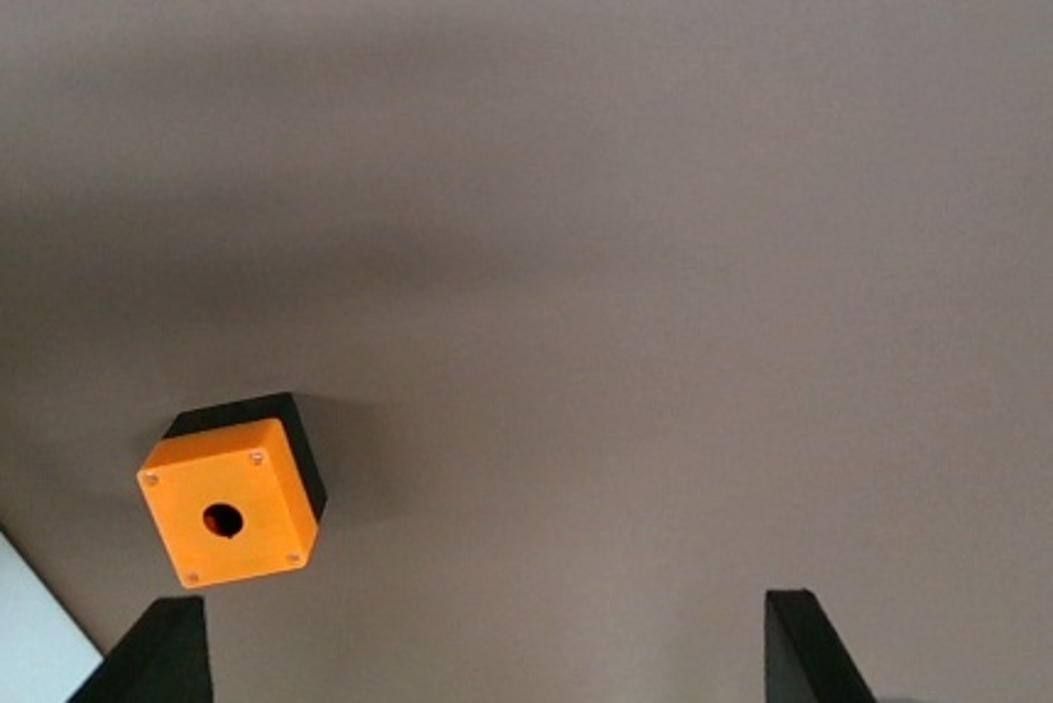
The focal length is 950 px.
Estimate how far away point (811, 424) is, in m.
0.567
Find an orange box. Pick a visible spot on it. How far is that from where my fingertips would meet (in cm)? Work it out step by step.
Where the fingertips would meet: pixel (487, 606), depth ≈ 16.4 cm
Orange box: pixel (233, 496), depth ≈ 50.7 cm
Ahead = object depth − fingertip depth = 50.7 − 16.4 = 34.3 cm
Right of the fingertips ≈ -15.9 cm
Down from the fingertips ≈ 6.6 cm
Straight-line distance = √(ahead² + right² + down²) = √(34.3² + (-15.9)² + 6.6²) = 38.4 cm
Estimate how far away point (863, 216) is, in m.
0.522
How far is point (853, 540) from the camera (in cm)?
59.7
